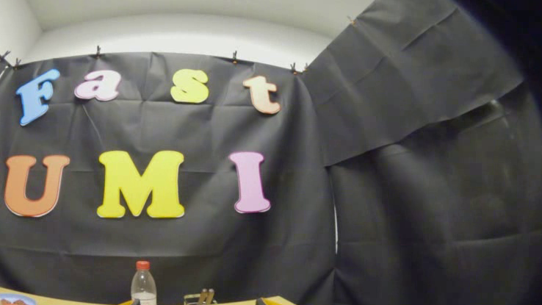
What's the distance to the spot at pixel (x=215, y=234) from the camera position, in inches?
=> 34.9 inches
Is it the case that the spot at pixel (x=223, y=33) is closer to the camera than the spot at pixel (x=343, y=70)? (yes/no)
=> No
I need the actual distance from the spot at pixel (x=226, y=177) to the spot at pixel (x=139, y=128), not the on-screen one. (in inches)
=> 18.1 inches
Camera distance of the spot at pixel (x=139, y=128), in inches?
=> 36.0 inches
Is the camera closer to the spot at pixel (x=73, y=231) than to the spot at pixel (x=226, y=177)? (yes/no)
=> Yes
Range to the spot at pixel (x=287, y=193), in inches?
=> 43.9 inches
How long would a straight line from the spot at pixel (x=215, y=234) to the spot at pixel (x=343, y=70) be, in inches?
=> 44.5 inches
